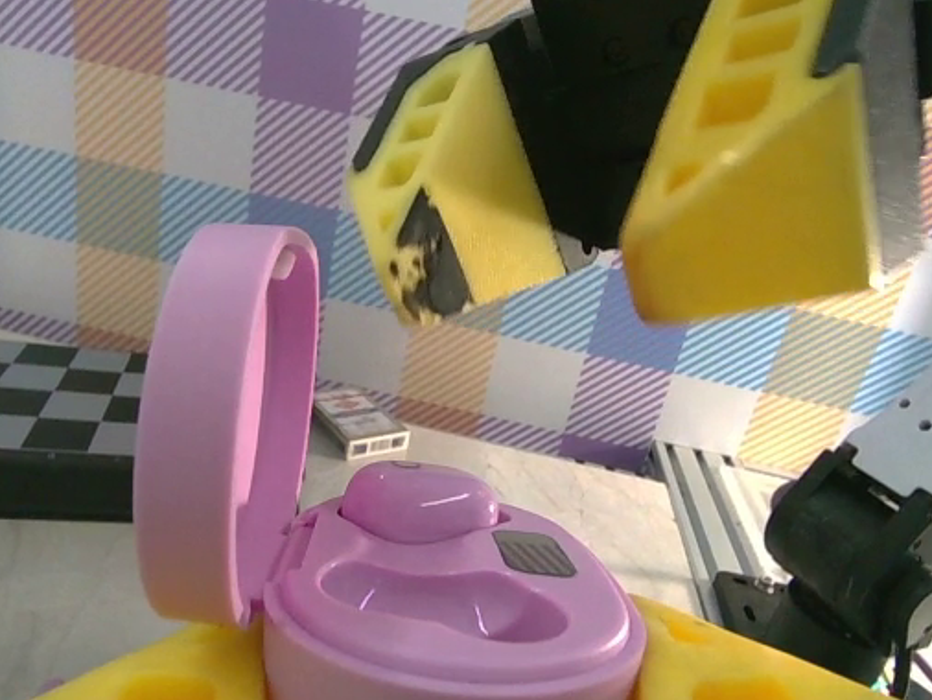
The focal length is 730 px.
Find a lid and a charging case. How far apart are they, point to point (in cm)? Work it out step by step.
Lid: pixel (233, 352), depth ≈ 5.6 cm
Charging case: pixel (454, 649), depth ≈ 6.0 cm
Difference across the image ≈ 3.0 cm
Depth difference = 6.0 - 5.6 = 0.4 cm
Distance = √(difference across the image² + depth difference²) = √(3.0² + 0.4²) = 3.0 cm
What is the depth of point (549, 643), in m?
0.063
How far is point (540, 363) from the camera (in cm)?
72.3
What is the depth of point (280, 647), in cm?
6.4
